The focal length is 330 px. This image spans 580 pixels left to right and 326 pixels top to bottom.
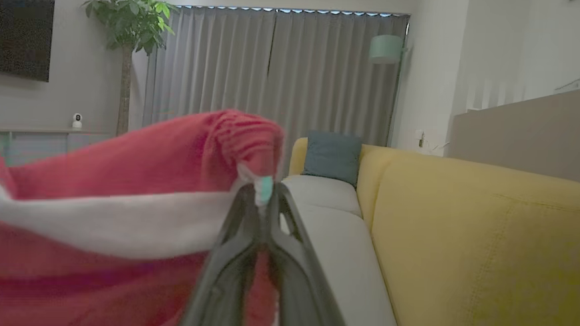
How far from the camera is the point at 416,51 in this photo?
115.03 inches

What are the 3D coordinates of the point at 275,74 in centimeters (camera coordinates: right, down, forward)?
(-16.6, -102.0, 379.4)

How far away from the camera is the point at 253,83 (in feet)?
12.56

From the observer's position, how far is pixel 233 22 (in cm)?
382.6

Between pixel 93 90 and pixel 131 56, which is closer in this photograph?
pixel 93 90

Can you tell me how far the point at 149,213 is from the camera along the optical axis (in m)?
0.11

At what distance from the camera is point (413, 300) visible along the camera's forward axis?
0.68 metres

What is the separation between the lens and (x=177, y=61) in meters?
3.93

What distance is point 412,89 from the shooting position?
287.2cm

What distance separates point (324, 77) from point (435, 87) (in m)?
1.76

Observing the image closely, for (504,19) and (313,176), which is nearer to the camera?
(504,19)

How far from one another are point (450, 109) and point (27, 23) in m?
2.96

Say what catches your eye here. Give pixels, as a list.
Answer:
- garment (32,273)

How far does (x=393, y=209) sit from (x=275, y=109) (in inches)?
112.39

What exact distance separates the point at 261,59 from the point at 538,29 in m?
2.75

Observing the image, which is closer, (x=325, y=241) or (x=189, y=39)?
(x=325, y=241)

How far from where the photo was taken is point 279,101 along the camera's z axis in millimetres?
3806

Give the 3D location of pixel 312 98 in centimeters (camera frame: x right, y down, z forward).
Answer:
(24.3, -73.1, 376.6)
